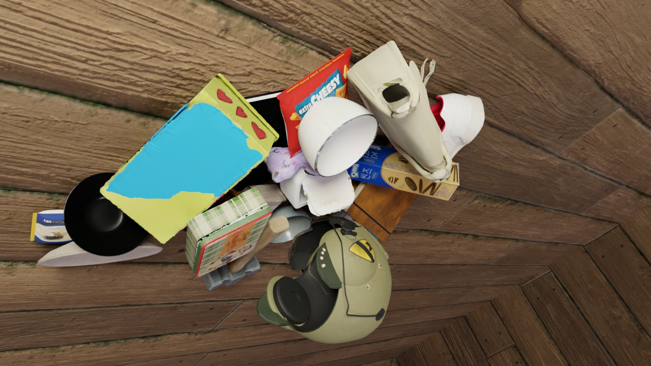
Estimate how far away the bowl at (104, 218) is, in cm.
70.6
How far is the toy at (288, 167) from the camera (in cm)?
74.8
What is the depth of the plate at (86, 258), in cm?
78.6
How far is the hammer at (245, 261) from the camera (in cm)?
91.6
